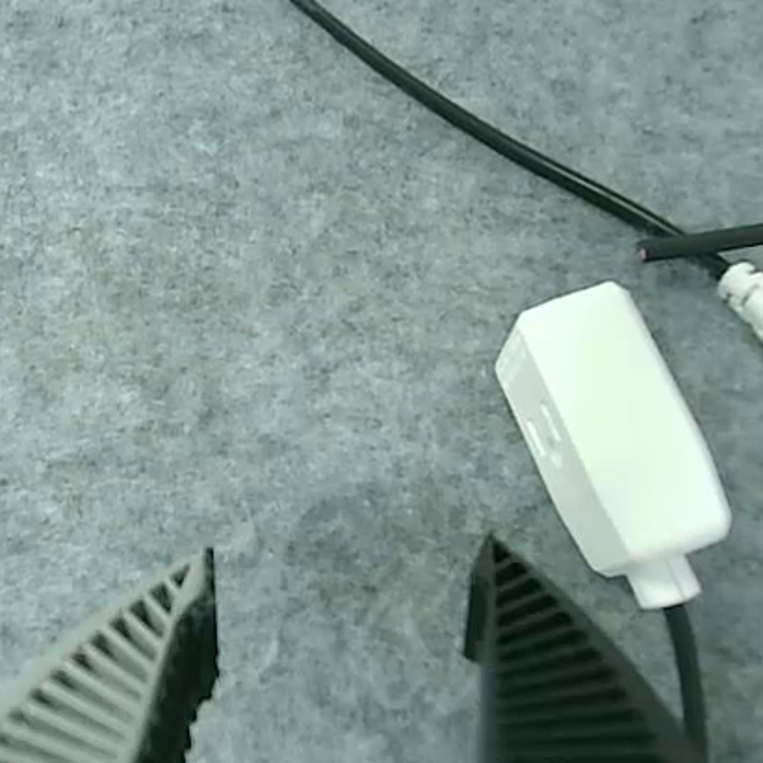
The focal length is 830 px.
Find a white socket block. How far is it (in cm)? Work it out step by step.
Location: (613, 442)
Edges: (544, 303), (692, 599)
Apparent size = √((692 - 544)² + (599 - 303)²) = 331 px
Real size ≈ 5.8 cm
Depth = focal length · real size / apparent size = 830 · 5.8 / 331 = 14.5 cm
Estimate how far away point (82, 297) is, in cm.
19.2
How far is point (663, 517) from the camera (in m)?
0.140
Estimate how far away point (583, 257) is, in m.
0.186
